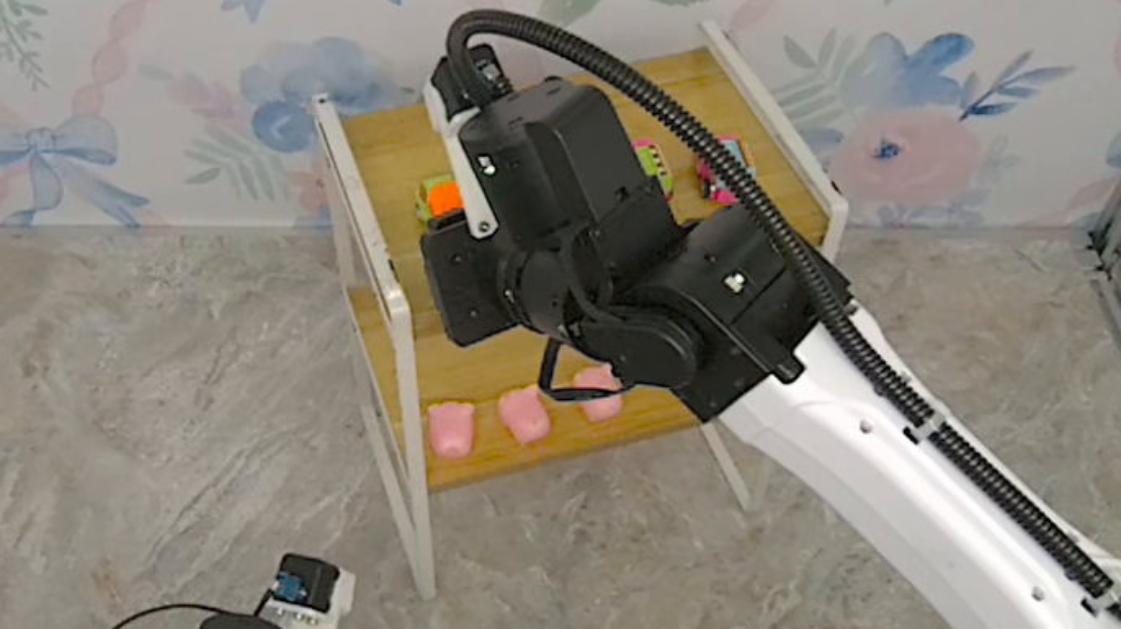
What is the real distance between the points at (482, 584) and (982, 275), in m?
0.60
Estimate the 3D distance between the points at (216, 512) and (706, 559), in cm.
40.9
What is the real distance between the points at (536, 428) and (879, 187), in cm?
55.0
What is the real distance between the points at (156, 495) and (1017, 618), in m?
0.74
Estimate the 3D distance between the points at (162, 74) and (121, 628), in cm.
58.4
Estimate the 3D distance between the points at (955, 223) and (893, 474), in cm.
86.4
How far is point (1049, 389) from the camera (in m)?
1.11
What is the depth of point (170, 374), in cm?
111.7
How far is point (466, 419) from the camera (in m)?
0.87
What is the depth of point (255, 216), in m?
1.23
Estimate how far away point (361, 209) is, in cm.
74.3
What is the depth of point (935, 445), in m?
0.49
